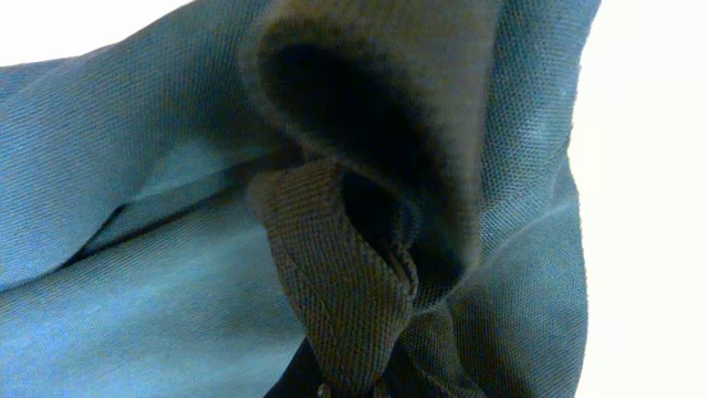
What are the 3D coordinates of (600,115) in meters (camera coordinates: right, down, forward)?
(0.085, -0.028, 0.122)

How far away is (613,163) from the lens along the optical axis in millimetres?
127

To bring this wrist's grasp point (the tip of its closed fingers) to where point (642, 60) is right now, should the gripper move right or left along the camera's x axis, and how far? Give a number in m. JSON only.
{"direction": "right", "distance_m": 0.095}

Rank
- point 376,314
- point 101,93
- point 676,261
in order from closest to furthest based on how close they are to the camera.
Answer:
point 376,314 → point 101,93 → point 676,261

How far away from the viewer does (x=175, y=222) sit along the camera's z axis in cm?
11.3

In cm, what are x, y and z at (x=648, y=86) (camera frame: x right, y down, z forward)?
(9.9, -3.7, 11.8)

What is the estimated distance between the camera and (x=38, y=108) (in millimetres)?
92

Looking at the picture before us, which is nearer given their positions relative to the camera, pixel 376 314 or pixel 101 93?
pixel 376 314

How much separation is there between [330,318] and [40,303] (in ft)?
0.348

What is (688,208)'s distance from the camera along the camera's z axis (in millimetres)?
133

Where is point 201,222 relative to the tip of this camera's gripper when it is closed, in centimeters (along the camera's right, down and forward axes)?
(-4.7, -2.7, 1.8)

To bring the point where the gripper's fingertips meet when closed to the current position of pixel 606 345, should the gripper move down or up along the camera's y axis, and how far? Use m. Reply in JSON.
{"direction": "down", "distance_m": 0.031}

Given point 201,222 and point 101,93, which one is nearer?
point 101,93

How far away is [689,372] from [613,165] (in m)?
0.115

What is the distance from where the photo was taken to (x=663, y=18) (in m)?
0.112

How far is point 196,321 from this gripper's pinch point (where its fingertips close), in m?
0.065

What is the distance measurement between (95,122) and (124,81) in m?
0.014

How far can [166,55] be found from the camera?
87mm

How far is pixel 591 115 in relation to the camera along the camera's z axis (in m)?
0.121

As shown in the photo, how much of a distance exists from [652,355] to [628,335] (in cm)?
1.8

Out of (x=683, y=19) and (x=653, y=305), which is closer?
(x=683, y=19)

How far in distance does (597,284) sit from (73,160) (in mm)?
188

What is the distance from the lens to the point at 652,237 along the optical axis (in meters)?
0.138

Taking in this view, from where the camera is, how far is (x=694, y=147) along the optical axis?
125 mm

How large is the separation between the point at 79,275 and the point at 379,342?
4.03 inches

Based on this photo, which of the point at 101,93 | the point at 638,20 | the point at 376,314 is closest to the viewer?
the point at 376,314

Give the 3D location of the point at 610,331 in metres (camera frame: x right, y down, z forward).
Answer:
(0.112, 0.058, 0.154)
